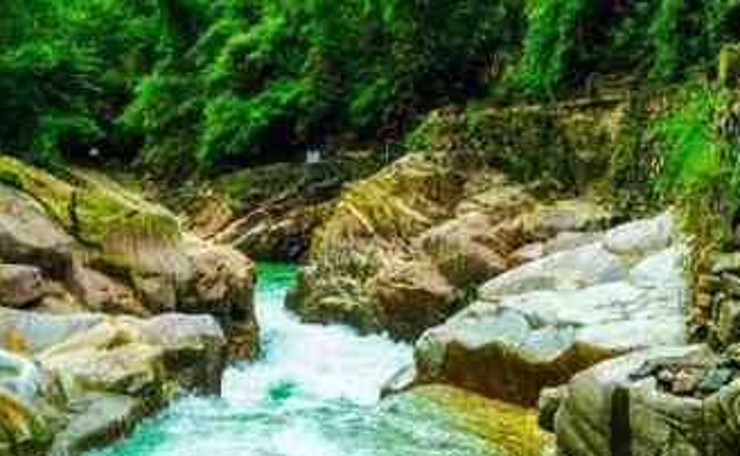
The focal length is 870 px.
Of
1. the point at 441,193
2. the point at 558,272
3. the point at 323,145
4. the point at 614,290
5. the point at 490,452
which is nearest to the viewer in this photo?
the point at 490,452

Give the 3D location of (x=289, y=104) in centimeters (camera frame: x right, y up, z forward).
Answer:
(-253, 387, 2719)

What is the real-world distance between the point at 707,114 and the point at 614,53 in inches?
457

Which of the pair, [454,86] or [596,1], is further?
[454,86]

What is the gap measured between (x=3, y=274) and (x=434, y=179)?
8.63 m

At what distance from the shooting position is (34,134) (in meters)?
15.6

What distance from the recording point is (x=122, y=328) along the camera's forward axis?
28.7ft

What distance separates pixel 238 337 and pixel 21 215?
3.34 m

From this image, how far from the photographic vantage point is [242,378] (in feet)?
35.3

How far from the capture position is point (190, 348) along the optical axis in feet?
29.4

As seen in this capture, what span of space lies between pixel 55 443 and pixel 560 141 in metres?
11.3

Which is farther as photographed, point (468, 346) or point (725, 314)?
point (468, 346)

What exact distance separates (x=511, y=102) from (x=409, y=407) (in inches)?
526

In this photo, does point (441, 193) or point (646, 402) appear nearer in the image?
point (646, 402)

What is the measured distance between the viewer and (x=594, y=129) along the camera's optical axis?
1533 centimetres

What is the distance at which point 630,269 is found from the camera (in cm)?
899

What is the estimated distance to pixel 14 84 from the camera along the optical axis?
1464 centimetres

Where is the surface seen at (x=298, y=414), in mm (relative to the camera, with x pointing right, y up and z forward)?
(-679, -1737, 8310)

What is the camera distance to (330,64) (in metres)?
26.0

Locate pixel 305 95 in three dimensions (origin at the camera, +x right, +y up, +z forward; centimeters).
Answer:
(-194, 397, 2602)

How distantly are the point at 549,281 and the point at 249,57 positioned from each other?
65.7 ft

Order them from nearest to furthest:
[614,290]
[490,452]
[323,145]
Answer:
[490,452], [614,290], [323,145]

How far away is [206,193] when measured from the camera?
27.0 m
